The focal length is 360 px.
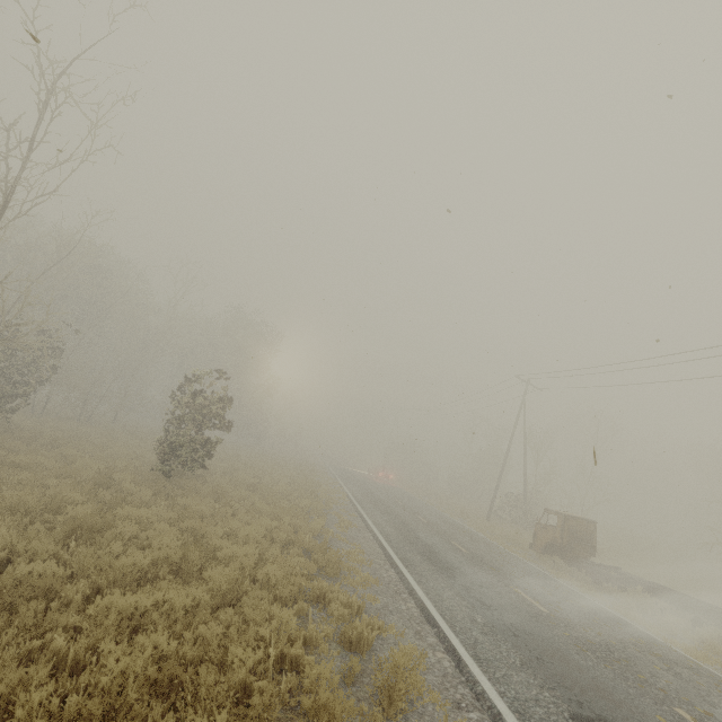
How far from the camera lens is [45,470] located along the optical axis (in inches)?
466

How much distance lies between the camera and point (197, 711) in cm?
405

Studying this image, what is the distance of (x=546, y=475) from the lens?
31.0 metres

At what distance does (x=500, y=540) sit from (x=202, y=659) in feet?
62.9

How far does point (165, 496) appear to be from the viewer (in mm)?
11945

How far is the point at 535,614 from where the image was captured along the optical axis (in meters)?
9.38

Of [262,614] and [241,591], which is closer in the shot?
[262,614]

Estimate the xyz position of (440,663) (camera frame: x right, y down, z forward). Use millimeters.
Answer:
(1416, 5392, 6426)

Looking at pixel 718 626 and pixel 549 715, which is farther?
pixel 718 626

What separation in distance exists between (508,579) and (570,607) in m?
1.87

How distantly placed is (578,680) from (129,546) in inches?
374

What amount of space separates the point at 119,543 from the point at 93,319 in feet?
81.6

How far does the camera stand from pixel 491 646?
23.4ft

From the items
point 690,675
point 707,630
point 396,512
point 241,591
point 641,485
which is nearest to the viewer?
point 241,591

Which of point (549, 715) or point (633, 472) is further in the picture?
point (633, 472)

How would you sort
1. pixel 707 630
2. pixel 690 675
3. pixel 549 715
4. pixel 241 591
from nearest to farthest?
pixel 549 715 → pixel 241 591 → pixel 690 675 → pixel 707 630

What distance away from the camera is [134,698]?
408 cm

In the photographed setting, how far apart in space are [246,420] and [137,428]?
657 inches

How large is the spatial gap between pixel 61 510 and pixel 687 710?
44.7 feet

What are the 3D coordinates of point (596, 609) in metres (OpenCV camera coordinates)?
(7.40, 7.83, 11.36)
